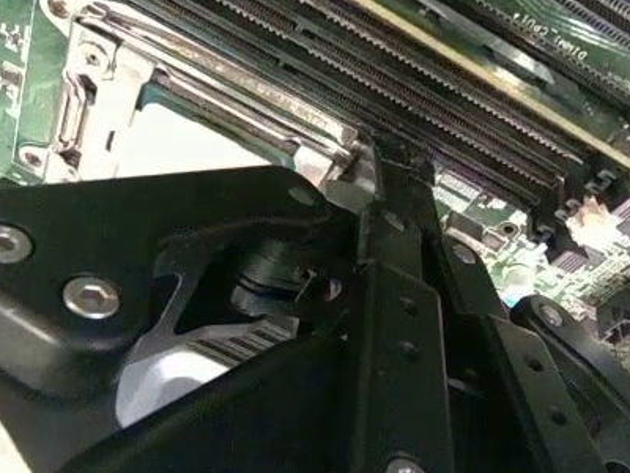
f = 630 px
Input: The spot at (490, 68) — depth? Measure in mm.
Output: 133 mm.
Input: The spot at (115, 122) — depth? Measure in mm.
Output: 163 mm.
Input: The black linkage located at (391, 355) — depth? Measure in mm.
Output: 79 mm.
Input: The spot at (523, 125) — depth? Measure in mm.
Output: 140 mm.
Input: The spot at (566, 249) — depth? Measure in mm.
Output: 141 mm.
